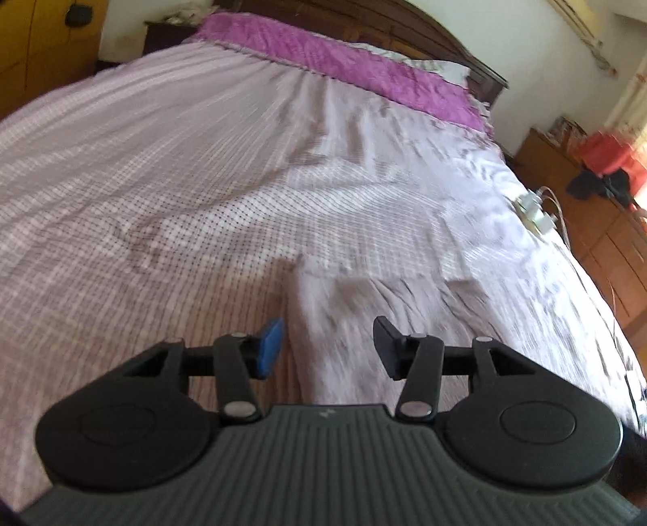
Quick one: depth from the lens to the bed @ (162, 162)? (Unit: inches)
13.0 inches.
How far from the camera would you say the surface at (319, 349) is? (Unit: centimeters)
20.5 centimeters.
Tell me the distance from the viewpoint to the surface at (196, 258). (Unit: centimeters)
24.6 centimeters.
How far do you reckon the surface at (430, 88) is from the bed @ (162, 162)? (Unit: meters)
1.602 meters.
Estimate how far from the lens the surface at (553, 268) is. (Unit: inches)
23.3 inches.
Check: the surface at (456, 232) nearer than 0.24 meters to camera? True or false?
False.
